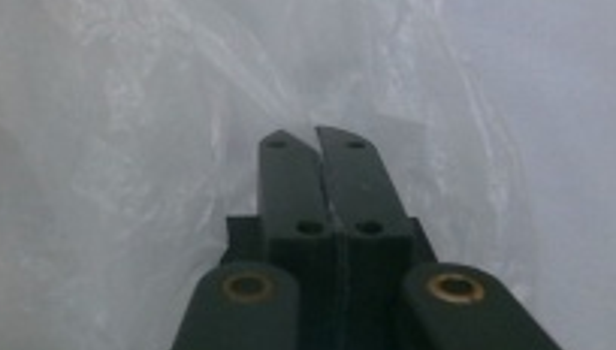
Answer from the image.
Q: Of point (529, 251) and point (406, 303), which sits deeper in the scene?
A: point (529, 251)
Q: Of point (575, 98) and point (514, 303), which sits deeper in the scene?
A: point (575, 98)
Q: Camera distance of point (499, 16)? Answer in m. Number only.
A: 0.137
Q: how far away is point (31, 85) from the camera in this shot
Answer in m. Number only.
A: 0.123
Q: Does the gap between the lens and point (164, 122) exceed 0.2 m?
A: No.
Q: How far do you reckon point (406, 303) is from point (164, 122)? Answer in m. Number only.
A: 0.068
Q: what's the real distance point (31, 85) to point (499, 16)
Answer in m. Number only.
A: 0.095
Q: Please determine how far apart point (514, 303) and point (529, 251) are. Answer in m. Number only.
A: 0.037
